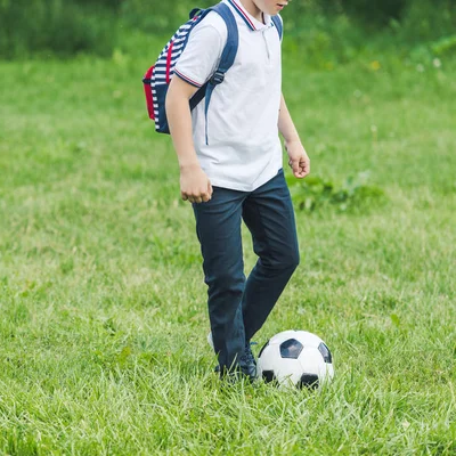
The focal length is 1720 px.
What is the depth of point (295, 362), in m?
6.88
